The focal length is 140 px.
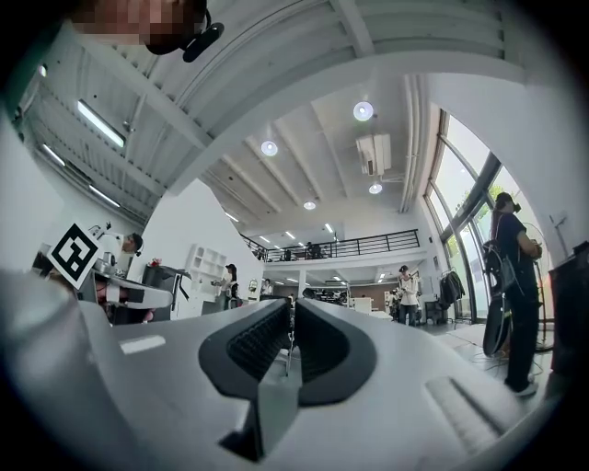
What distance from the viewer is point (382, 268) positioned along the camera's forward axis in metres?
5.08

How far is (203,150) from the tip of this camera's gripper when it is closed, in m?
1.88

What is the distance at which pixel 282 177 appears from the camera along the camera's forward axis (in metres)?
5.86

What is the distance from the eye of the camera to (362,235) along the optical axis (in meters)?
5.43

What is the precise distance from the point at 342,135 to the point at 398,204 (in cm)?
371.9

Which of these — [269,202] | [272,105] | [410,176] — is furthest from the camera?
[269,202]

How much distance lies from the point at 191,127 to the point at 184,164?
2.271 ft

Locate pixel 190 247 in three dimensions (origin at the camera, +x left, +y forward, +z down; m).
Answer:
(2.370, 2.815, 0.399)

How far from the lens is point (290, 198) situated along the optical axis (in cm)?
700.7

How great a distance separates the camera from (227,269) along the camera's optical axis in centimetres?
302.9

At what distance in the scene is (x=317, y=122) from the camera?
3.69m

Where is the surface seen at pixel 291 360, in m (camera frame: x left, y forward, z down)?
(0.011, 1.571, 1.850)

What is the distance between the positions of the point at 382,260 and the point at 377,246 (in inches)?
27.31

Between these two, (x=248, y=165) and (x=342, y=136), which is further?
(x=248, y=165)

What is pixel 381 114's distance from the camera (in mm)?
2874

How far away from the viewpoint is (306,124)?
379.3 cm

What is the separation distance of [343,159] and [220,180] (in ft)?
17.59

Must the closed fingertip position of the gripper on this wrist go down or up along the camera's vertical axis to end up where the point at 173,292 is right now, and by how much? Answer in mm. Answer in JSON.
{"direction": "down", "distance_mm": 813}

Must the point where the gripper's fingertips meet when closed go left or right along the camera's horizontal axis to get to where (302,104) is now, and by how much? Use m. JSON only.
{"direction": "right", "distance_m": 0.090}

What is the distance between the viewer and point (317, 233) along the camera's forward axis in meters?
7.84

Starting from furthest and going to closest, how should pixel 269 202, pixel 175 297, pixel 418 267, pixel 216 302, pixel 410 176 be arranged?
pixel 269 202, pixel 418 267, pixel 410 176, pixel 216 302, pixel 175 297

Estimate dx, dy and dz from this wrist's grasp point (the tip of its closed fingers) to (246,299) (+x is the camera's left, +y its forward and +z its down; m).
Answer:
(1.421, 3.871, 2.088)

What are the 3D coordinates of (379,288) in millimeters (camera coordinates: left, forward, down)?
(-4631, 6376, 3054)

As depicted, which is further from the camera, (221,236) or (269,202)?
(269,202)

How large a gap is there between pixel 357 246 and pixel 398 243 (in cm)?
160.7

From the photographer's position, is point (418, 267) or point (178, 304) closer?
point (178, 304)

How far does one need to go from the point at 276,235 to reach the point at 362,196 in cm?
522.5
